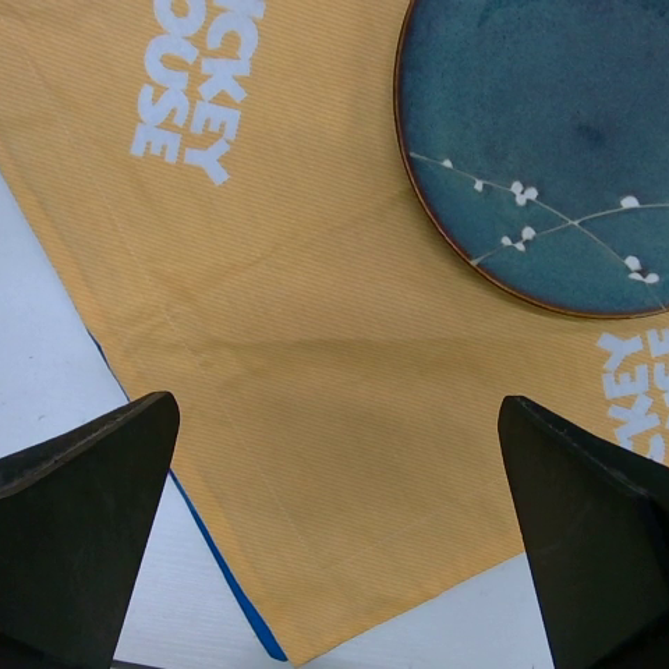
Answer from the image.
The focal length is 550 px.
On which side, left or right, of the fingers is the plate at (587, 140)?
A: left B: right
B
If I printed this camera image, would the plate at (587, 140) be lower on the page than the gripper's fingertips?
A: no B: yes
A
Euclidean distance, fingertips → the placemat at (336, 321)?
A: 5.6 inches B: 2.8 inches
A
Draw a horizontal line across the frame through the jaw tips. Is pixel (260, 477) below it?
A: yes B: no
A
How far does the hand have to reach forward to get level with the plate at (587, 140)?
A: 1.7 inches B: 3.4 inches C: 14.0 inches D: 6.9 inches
D
